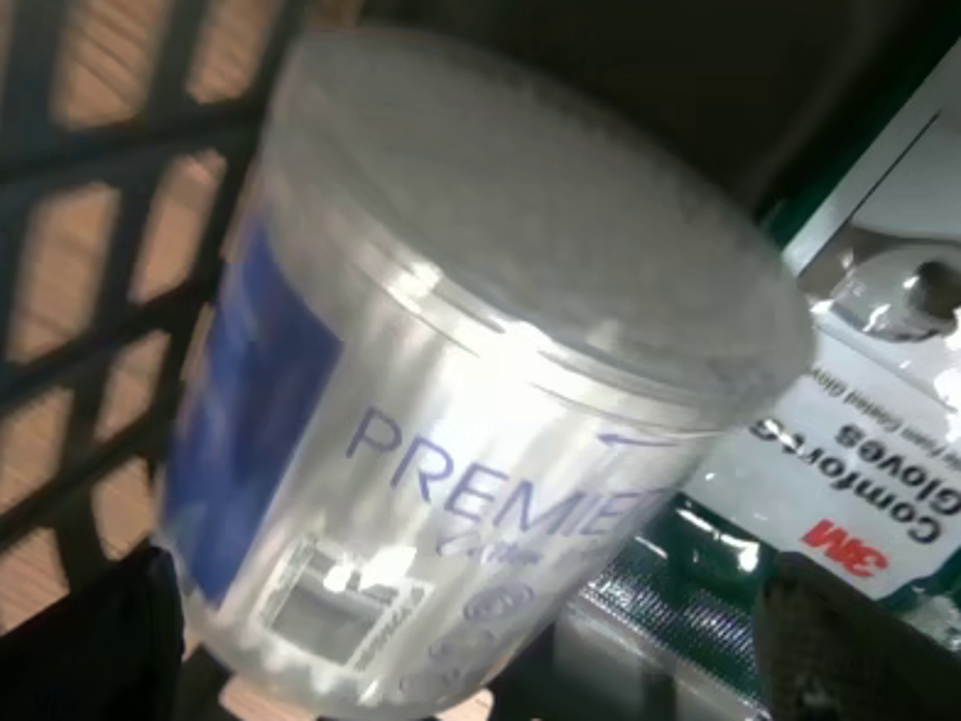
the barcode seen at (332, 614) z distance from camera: 10.9 cm
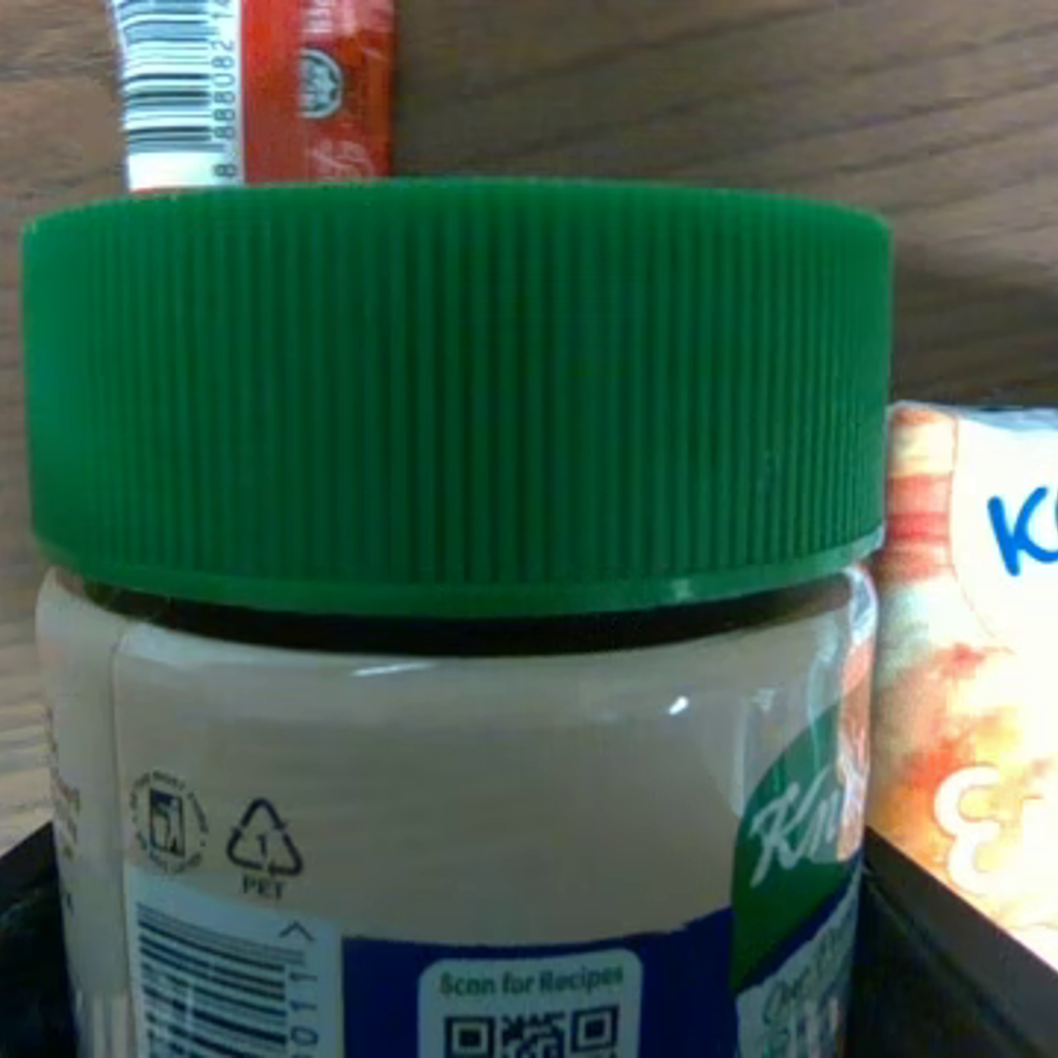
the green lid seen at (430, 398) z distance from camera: 5.4 cm
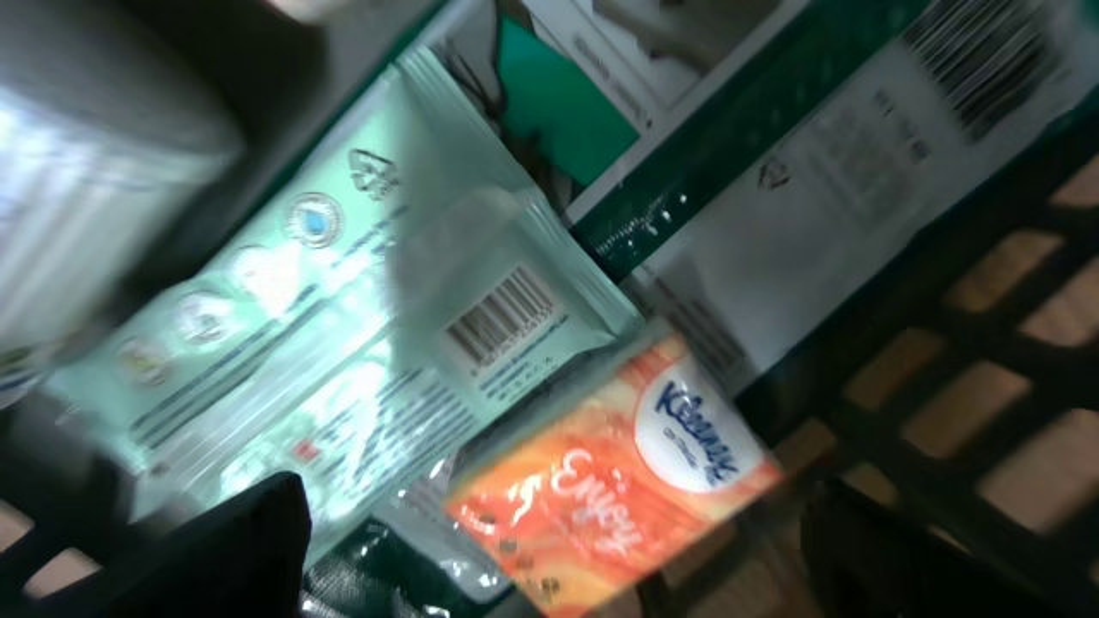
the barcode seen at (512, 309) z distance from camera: 13.5 cm
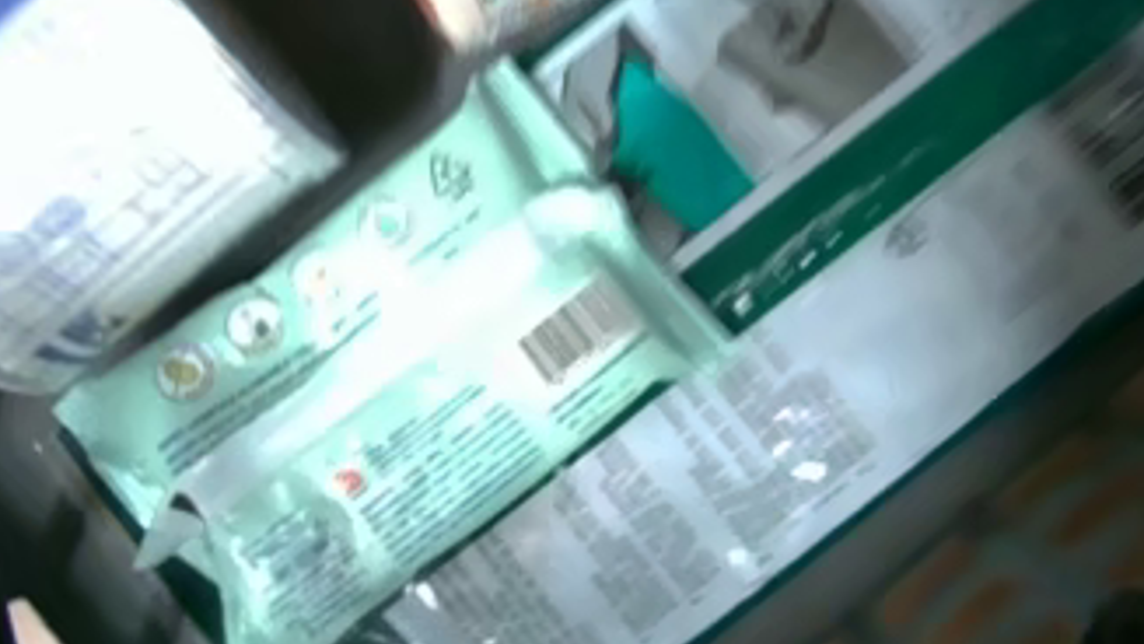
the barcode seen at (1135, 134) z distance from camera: 26.8 cm
